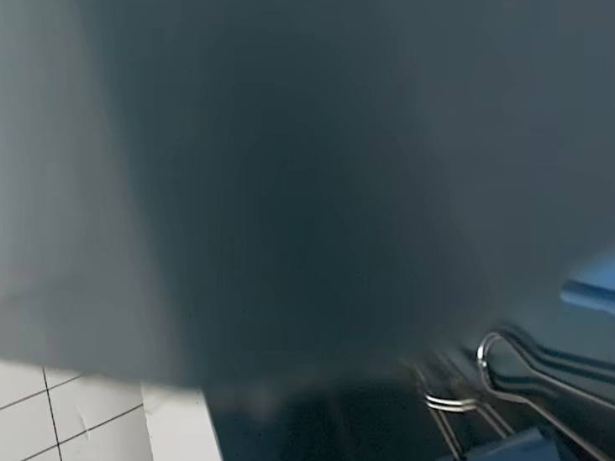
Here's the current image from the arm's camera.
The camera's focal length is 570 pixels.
**Based on this photo, what's the distance between the point at x=78, y=459 and the point at x=240, y=458 in metres? Just the number.**
0.496

**What distance separates the point at x=125, y=431 from the camera in metres? Just the number.**
0.666

**how far is the point at x=125, y=431 from the point at x=107, y=450 in real life
Answer in metres. Just the number.**
0.029

**The point at x=280, y=426 — depth in metres? Just the number.**
0.235

**Checking: how far is the point at x=482, y=421 from my camera right now in metres? Just the number.**
0.207

